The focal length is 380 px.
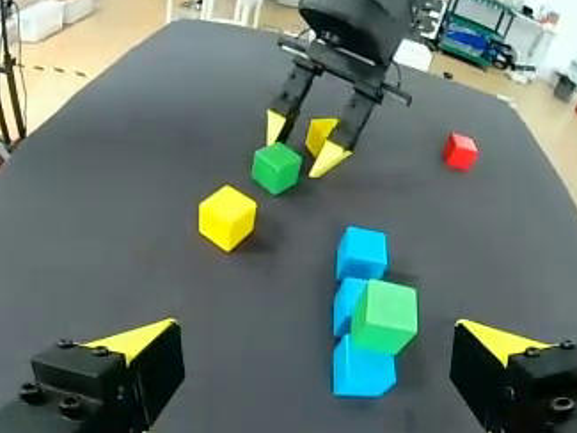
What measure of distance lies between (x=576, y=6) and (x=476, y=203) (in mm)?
4994

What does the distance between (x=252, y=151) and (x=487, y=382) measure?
1.046 feet

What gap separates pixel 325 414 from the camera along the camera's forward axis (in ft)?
0.661

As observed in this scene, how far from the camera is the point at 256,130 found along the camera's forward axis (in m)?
0.395

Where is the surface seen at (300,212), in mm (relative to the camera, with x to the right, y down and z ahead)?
(10, -4, 320)

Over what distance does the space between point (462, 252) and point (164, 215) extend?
0.262 m

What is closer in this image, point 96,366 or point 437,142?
point 96,366

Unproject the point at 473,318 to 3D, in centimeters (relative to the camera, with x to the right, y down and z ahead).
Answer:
(14.5, 8.4, 26.7)

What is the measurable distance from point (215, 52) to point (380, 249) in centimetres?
41.7

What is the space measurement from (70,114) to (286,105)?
24.7 cm

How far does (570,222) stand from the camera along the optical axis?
15.18 inches

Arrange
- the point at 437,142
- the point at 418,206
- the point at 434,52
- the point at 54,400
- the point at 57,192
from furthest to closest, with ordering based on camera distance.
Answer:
the point at 434,52, the point at 437,142, the point at 418,206, the point at 57,192, the point at 54,400

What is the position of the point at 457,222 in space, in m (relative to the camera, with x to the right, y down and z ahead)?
(0.167, 0.008, 0.347)

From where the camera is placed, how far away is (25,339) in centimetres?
19.0

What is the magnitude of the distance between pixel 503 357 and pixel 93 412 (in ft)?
0.293

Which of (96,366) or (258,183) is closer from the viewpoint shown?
(96,366)

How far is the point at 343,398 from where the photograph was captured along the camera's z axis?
210 millimetres

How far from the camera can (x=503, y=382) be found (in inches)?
2.75

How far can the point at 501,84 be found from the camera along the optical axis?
318.2 centimetres

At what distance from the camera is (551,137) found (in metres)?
2.515

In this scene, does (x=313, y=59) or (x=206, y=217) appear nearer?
(x=206, y=217)

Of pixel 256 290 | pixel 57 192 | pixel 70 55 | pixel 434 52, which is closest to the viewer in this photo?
pixel 256 290

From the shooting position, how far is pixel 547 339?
0.838 ft
